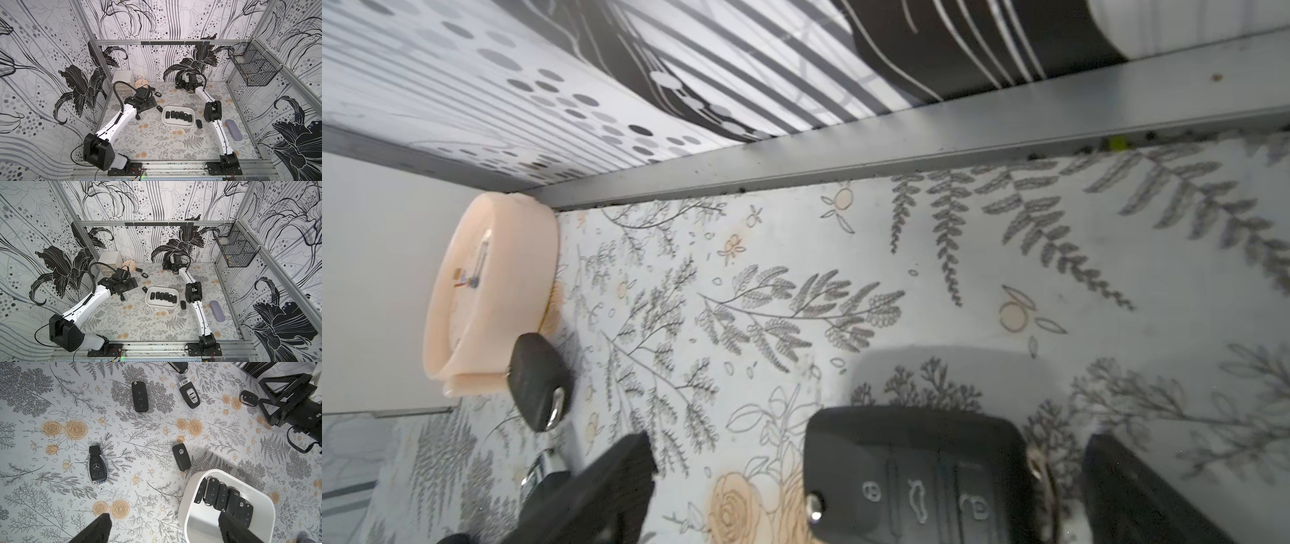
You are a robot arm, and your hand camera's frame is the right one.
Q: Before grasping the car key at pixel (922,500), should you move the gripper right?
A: Yes
